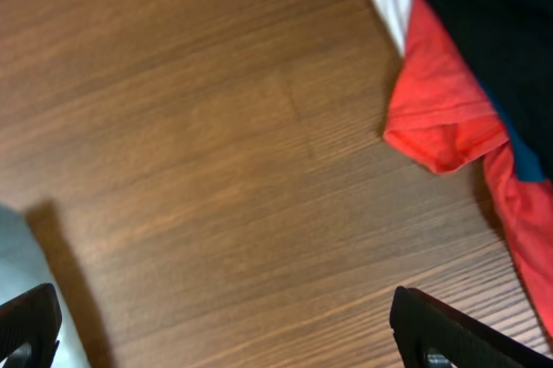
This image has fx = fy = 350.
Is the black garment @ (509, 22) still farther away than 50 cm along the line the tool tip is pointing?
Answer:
no
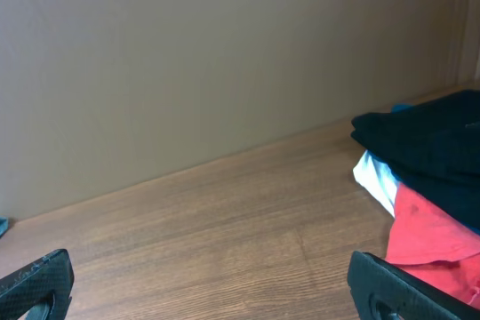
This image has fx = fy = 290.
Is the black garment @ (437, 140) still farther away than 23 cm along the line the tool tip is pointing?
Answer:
yes
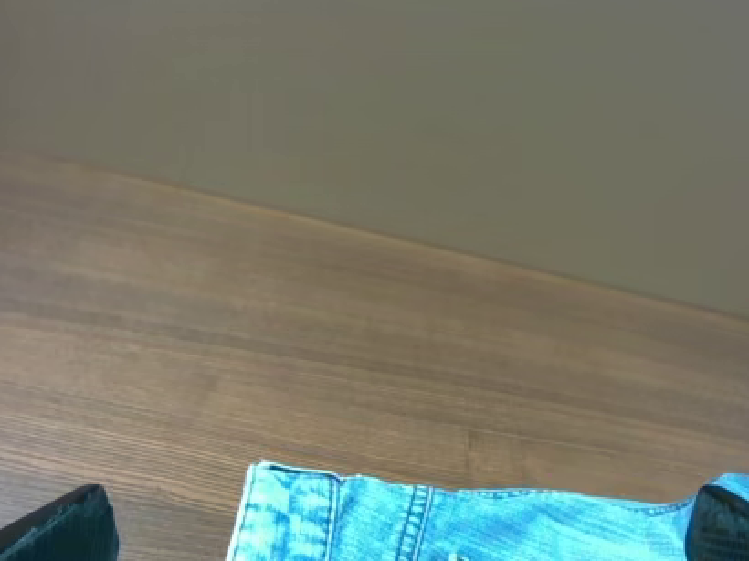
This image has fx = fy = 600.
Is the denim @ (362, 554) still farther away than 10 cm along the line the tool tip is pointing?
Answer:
yes
